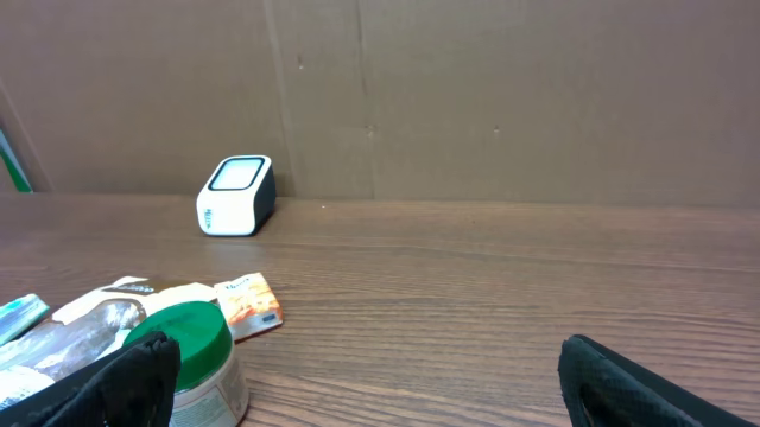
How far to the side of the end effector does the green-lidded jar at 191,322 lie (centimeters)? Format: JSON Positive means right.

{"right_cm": -13.2}

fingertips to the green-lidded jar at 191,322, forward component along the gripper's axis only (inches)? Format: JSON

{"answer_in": 5.6}

